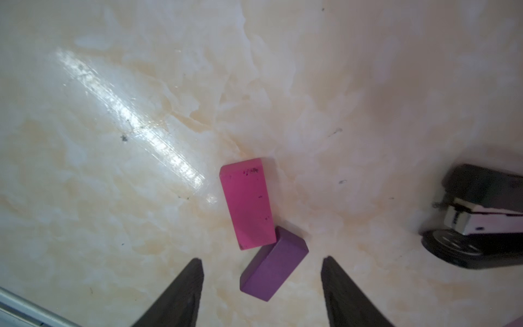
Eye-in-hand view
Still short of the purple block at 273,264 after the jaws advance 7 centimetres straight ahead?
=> no
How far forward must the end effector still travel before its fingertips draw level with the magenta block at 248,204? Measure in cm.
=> 3.8 centimetres
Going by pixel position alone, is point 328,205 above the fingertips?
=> yes
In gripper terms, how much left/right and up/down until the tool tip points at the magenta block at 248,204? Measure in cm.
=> left: 0.8 centimetres; up: 0.9 centimetres
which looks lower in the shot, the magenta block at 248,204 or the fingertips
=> the fingertips
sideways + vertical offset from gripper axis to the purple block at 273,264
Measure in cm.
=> right: 1.0 centimetres; down: 4.4 centimetres
